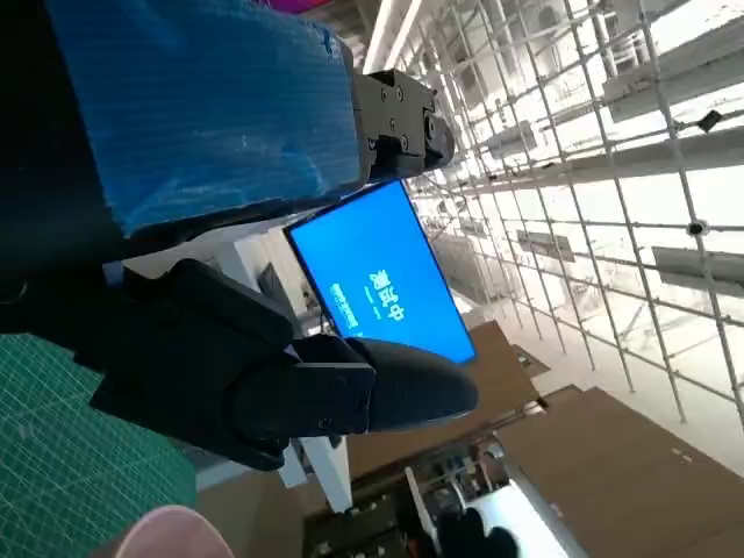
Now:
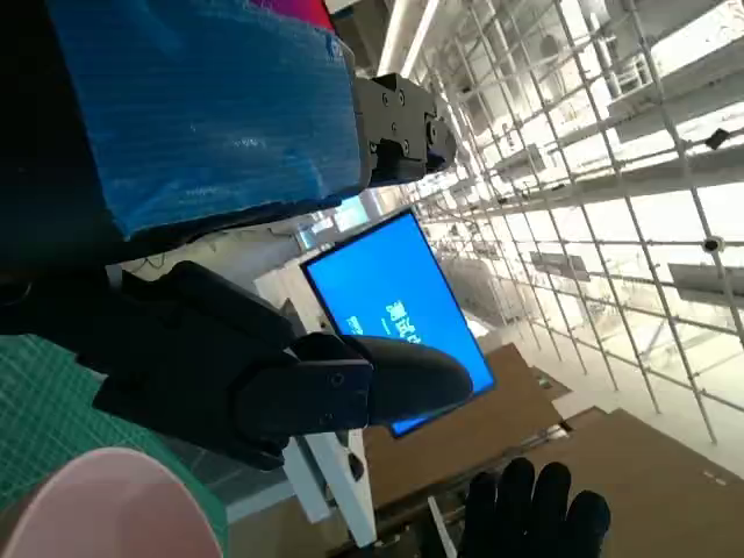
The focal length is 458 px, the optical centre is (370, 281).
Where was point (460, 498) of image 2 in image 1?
[437, 470]
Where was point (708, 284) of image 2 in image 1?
[690, 268]
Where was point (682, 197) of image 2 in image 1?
[671, 179]
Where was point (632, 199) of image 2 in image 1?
[622, 180]
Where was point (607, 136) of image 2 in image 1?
[600, 115]
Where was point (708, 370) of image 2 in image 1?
[683, 352]
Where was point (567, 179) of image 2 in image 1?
[558, 158]
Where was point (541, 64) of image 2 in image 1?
[538, 37]
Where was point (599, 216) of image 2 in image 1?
[587, 197]
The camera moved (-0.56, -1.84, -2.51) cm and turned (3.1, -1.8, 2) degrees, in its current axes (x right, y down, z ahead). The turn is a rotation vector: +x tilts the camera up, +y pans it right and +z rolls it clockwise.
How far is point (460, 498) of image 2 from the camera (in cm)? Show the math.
Match in image 1: (437, 470)
Lens distortion: small
Corrected for the turn = (437, 470) rotated by (-3.1, 1.8, -2) degrees = (461, 498)
Shift in x = 461 − 460 = 1 px, too small to triangulate
Estimated depth ≈ 351.9 cm
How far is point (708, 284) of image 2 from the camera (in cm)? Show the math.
Match in image 1: (690, 268)
Lens distortion: small
Corrected for the turn = (690, 268) rotated by (-3.1, 1.8, -2) degrees = (711, 281)
Shift in x = 711 − 708 = 3 px, too small to triangulate
Estimated depth ≈ 279.1 cm
